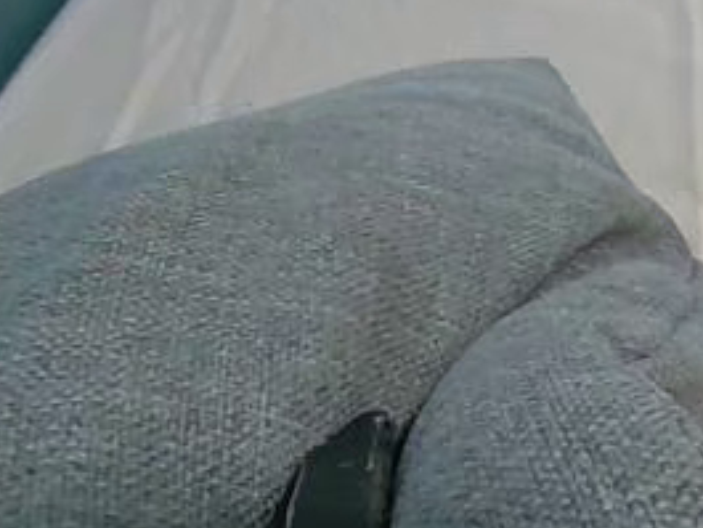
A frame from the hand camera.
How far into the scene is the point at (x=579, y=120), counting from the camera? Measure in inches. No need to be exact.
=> 7
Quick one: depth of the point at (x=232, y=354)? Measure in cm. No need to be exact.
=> 10
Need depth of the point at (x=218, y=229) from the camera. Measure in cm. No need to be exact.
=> 12
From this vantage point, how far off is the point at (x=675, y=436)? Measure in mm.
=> 73
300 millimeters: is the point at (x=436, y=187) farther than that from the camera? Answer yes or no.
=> no
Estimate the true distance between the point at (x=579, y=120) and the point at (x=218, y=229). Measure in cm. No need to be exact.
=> 8
